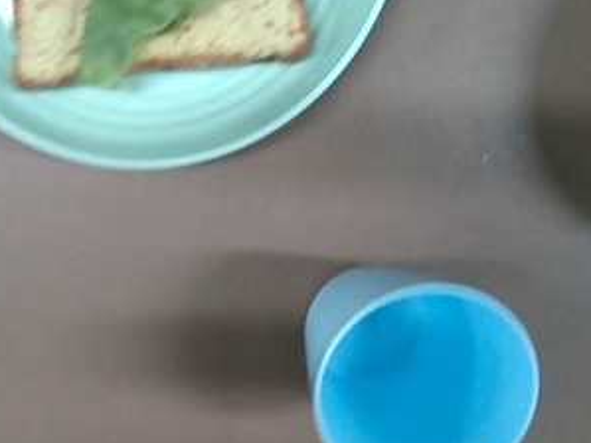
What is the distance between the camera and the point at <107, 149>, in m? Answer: 0.303 meters
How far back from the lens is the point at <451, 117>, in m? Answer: 0.340 meters
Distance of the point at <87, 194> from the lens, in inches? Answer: 12.6 inches
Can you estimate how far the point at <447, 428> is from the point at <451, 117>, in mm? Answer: 129 millimeters
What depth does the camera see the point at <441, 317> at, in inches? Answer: 13.0 inches
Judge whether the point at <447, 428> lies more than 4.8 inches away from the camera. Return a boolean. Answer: true
